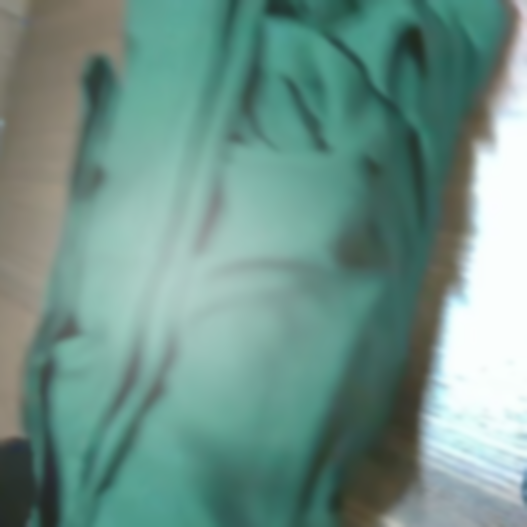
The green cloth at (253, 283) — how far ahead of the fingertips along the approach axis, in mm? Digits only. 31
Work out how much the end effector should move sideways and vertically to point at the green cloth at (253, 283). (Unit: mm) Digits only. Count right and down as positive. (-6, -23)
